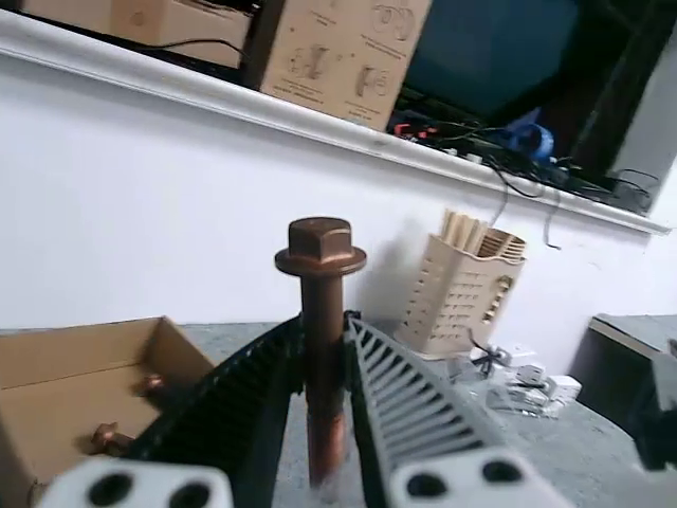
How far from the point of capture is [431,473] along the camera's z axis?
0.233 ft

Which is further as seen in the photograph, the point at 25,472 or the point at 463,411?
the point at 25,472

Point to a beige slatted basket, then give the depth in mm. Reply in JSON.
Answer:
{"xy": [464, 291], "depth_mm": 722}

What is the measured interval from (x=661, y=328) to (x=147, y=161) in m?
1.518

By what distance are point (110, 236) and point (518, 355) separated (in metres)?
0.594

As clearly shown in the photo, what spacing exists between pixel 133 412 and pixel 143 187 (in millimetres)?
211

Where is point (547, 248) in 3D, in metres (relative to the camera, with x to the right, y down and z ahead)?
(0.433, -0.013, 0.993)

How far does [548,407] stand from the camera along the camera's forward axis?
650 mm

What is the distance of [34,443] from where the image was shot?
0.327 metres

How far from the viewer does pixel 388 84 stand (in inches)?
27.27

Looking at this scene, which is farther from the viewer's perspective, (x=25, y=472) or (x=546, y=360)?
(x=546, y=360)

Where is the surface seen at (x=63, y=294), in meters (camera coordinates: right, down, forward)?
(-0.265, 0.039, 0.462)

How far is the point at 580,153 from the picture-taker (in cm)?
119.5

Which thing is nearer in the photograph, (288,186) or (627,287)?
(288,186)

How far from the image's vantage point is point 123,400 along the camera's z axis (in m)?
0.396

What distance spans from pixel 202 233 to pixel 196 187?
0.052m

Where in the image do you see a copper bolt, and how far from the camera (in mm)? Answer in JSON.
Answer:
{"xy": [321, 318], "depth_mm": 113}

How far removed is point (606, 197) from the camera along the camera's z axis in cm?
116.8

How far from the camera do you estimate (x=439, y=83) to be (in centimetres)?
100.6
